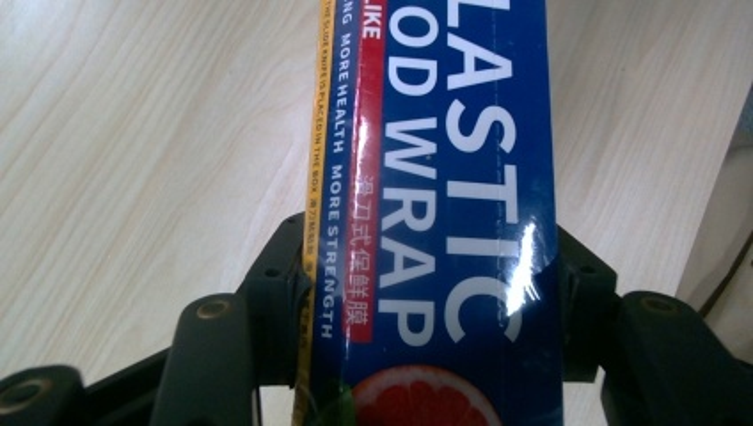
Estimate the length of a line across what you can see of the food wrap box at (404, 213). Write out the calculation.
Actual span: about 5.1 cm
Edge pixels: (306, 213), (553, 213)
Span in the image = 553 - 306 = 247 px
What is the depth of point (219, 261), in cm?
20.1
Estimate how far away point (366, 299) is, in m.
0.071
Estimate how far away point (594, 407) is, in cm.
21.0
